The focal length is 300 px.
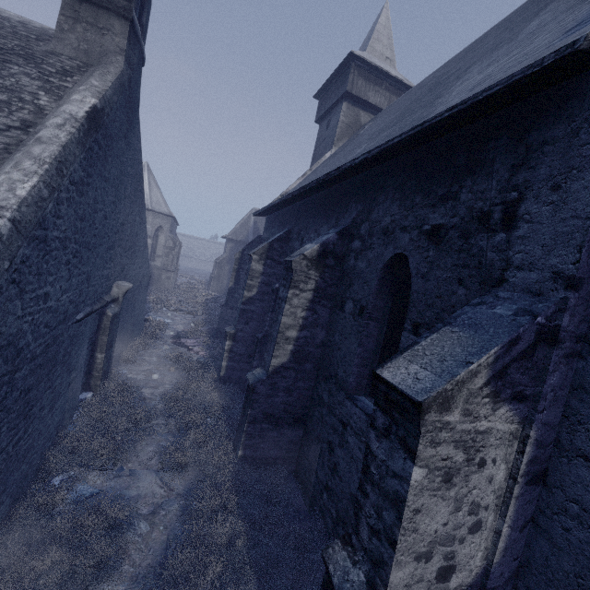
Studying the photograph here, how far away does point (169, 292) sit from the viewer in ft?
94.7

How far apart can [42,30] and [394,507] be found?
10953mm

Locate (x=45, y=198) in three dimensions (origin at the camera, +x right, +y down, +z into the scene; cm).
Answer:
(-323, -125, 382)

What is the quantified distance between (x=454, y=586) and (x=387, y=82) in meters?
18.5

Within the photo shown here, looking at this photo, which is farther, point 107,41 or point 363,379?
point 107,41

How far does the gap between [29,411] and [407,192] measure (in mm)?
6877

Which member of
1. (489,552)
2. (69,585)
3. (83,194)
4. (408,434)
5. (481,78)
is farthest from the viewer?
(83,194)

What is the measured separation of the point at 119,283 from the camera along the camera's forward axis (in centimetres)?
916

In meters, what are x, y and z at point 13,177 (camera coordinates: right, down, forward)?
(-3.41, -1.42, 3.57)

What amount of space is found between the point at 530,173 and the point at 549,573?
382 centimetres

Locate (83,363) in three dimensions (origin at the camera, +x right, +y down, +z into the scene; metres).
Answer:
(-5.38, 1.75, 7.50)

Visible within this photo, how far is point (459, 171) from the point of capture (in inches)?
156

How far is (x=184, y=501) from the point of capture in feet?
18.4

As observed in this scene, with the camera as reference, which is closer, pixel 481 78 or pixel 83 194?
pixel 481 78

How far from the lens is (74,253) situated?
5.25m

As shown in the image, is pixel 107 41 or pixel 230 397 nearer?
pixel 107 41

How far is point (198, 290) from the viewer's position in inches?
1257

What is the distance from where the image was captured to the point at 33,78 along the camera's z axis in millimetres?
5363

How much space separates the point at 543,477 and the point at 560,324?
1.50m

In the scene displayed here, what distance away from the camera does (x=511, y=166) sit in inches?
130

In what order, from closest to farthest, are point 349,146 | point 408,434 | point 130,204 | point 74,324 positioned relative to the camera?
point 408,434 < point 74,324 < point 130,204 < point 349,146

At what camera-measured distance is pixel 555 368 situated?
2658 mm

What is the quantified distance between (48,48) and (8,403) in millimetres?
7194
